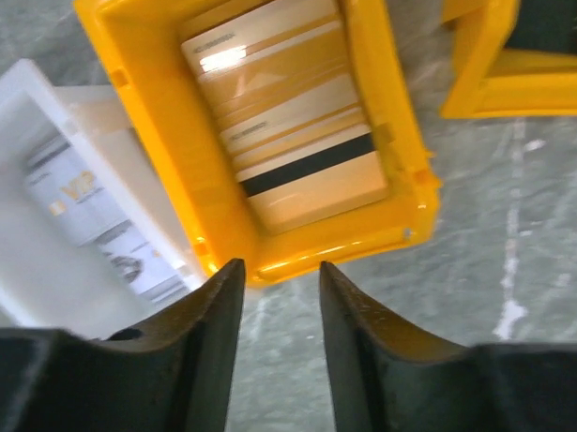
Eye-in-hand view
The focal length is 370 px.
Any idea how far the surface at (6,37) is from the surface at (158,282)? They're about 192 mm apart.
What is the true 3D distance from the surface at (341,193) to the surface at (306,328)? Roughly 123 mm.
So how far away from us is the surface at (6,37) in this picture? The camera is 235 mm from the surface at (6,37).
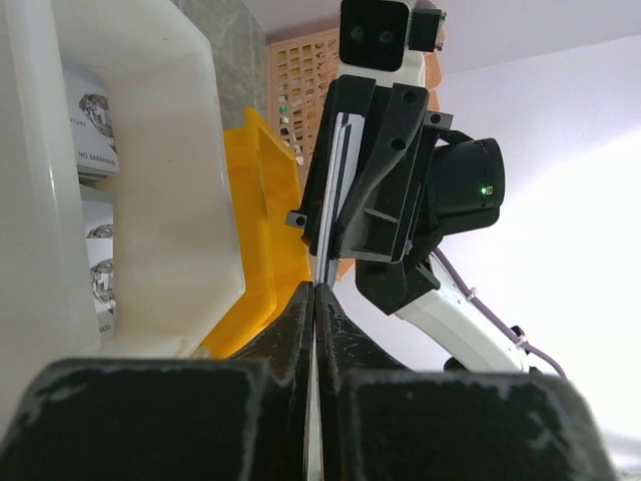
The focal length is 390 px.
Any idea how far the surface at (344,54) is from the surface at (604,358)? They're about 948 mm apart.
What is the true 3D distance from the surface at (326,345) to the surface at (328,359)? Roughly 9 mm.
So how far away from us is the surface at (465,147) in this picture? The camera is 298 mm from the surface at (465,147).
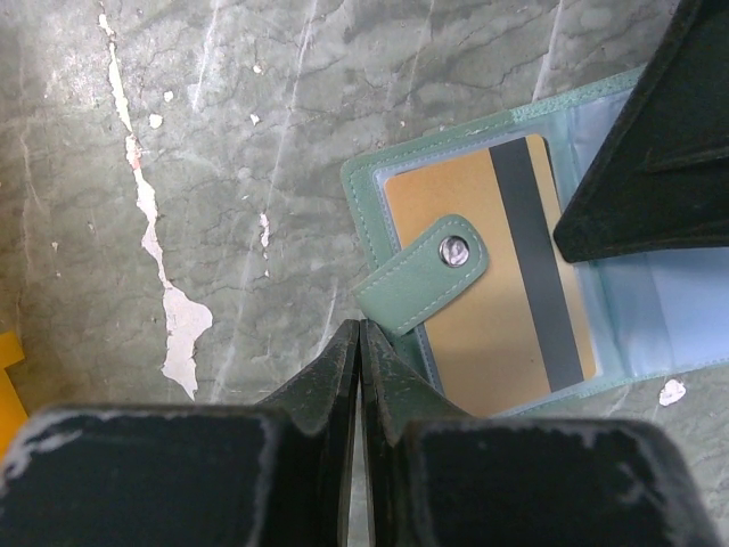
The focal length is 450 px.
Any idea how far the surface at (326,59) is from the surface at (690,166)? They're about 104 mm apart.
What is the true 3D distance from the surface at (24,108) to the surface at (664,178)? Roughly 182 mm.
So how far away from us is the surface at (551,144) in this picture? The camera is 142 mm from the surface at (551,144).
